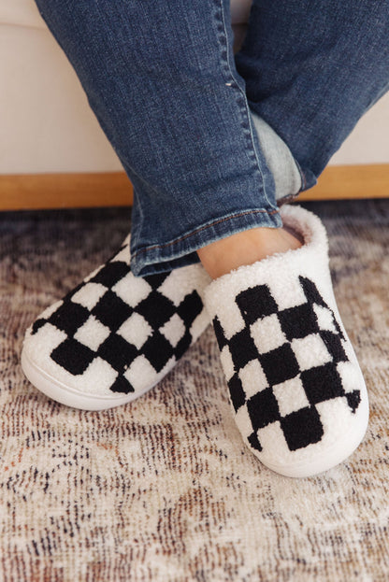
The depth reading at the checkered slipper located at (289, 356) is 60 centimeters.
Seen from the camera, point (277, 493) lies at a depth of 61 centimeters.
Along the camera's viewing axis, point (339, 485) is 61 centimeters out.
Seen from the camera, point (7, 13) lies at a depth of 68 centimeters.
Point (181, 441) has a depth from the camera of 65 centimeters.
